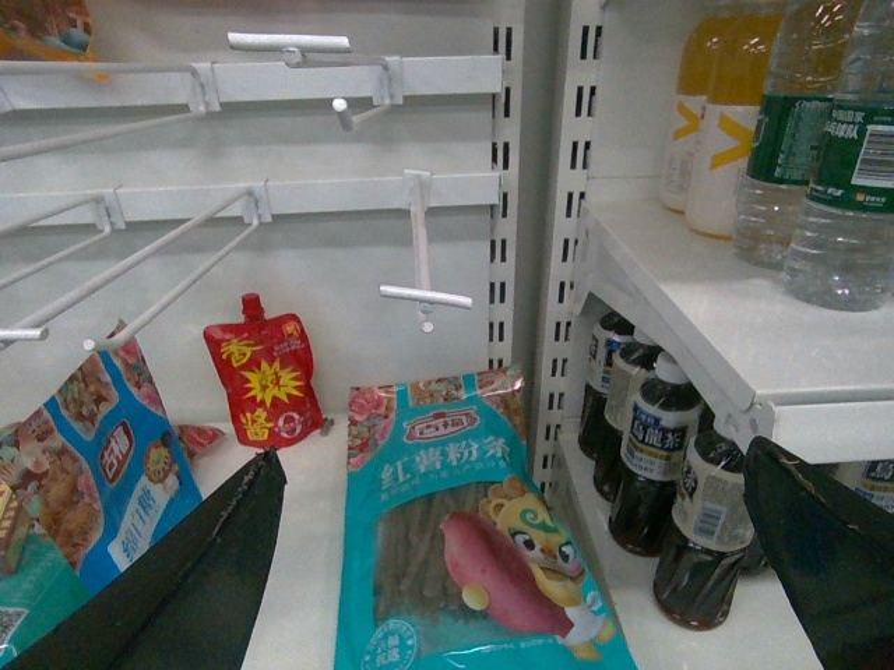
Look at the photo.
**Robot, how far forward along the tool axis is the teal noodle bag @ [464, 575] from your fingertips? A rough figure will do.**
0.19 metres.

